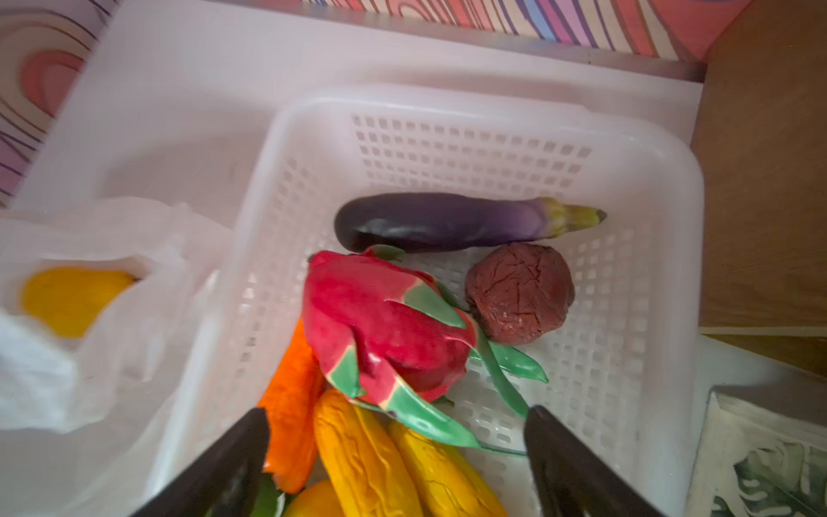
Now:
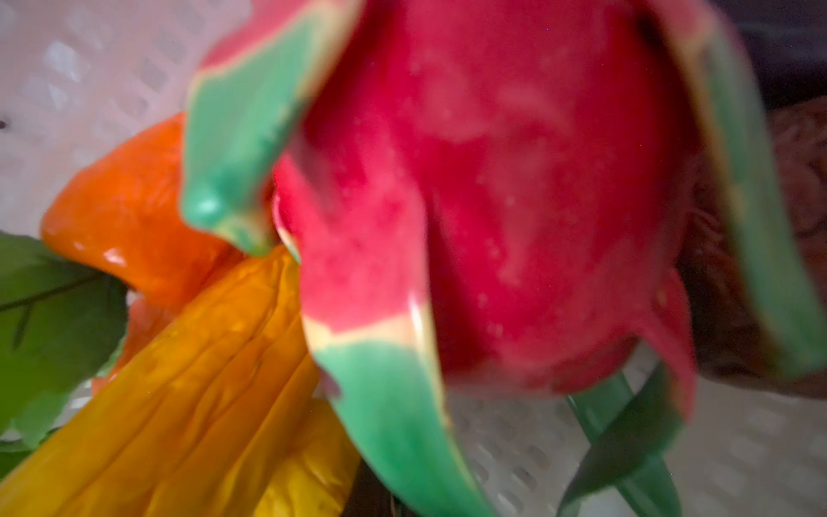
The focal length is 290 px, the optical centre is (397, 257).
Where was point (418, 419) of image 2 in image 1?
moved
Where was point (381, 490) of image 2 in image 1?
on the gripper
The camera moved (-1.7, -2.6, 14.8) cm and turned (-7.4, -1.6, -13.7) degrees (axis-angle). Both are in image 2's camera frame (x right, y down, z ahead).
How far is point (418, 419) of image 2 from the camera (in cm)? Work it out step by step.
Match in image 1: it moved, so can't triangulate
Depth ≈ 4.1 cm
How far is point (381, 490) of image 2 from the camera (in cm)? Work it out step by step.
Match in image 1: it moves with the camera, so can't triangulate
Depth ≈ 6.1 cm
